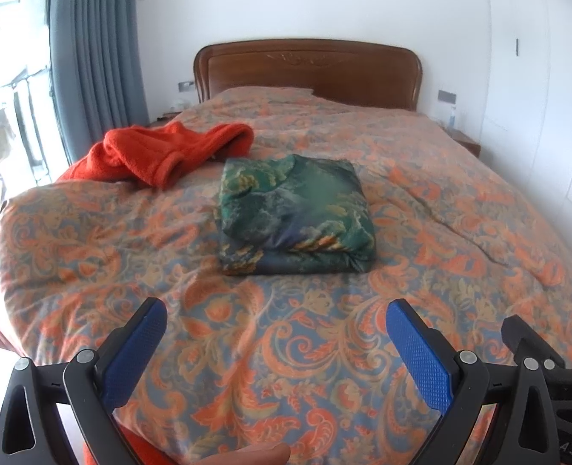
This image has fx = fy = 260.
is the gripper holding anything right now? no, the jaws are open and there's nothing between them that they're gripping.
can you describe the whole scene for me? it's a bedroom with white walls, and a bed with a carved wooden headboard takes up most of the view. there's a folded green patterned cloth and a bunched-up red-orange one on the paisley-style bedspread. a blue-grey curtain hangs by a bright window on the left, and black gripper jaws with blue pads show at the bottom.
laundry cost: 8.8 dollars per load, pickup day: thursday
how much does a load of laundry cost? 8.8 dollars per load
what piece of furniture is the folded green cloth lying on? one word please bed
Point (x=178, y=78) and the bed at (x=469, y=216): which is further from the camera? point (x=178, y=78)
